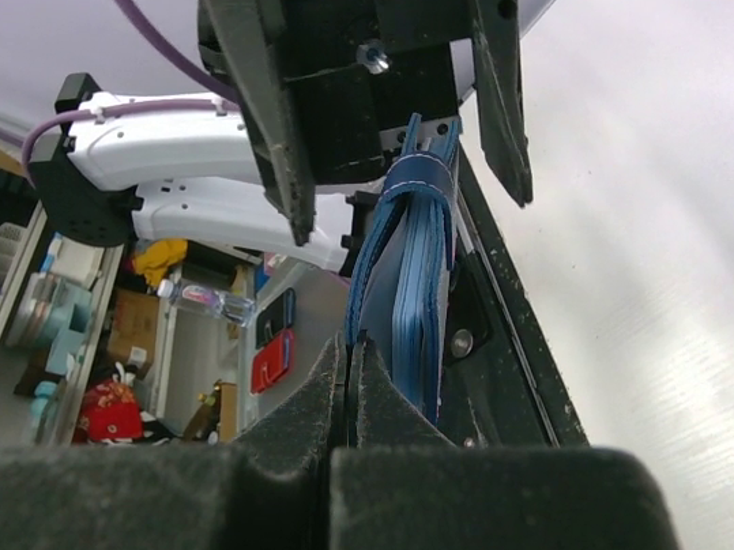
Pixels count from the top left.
The surface at (x=11, y=74) is at a depth of 645 millimetres.
Seen from the camera, the surface at (x=146, y=414) lies at a depth of 2140 millimetres.
Of the two, the surface at (x=376, y=63) and the surface at (x=241, y=297), the farther is the surface at (x=241, y=297).
Of the two, the surface at (x=232, y=283) and the surface at (x=51, y=104), the farther is the surface at (x=232, y=283).
The surface at (x=275, y=444) lies at roughly 76 millimetres from the camera.
